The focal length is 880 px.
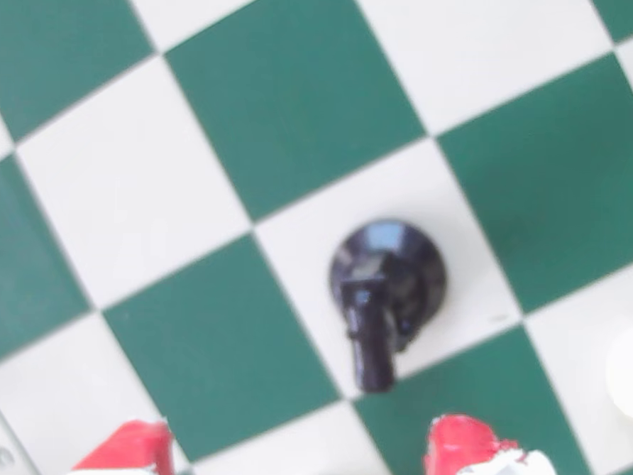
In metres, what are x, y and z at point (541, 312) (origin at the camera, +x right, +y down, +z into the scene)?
(0.041, 0.014, 0.156)

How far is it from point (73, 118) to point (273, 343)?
0.059m

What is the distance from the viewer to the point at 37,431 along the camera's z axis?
0.180 meters

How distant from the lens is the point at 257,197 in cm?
16.1

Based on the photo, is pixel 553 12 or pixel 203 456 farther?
pixel 203 456

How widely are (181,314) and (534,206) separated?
0.228ft

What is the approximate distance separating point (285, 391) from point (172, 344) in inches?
0.95

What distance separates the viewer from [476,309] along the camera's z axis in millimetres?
158

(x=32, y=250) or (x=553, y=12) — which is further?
(x=32, y=250)

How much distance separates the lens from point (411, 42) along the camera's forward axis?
15.1 cm

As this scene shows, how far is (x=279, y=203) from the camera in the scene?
0.161m

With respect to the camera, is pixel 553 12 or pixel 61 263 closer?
pixel 553 12

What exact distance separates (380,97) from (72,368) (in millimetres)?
84

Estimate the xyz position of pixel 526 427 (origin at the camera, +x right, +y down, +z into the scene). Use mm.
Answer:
(40, 36, 161)

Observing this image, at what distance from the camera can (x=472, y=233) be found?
0.155 m

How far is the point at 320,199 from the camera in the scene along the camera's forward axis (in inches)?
6.27

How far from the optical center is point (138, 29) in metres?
0.159

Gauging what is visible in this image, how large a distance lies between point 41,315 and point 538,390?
0.331 ft

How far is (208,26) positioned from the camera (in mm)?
157

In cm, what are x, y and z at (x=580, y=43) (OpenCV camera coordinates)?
(4.6, -3.5, 14.6)

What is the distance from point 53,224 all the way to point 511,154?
90mm
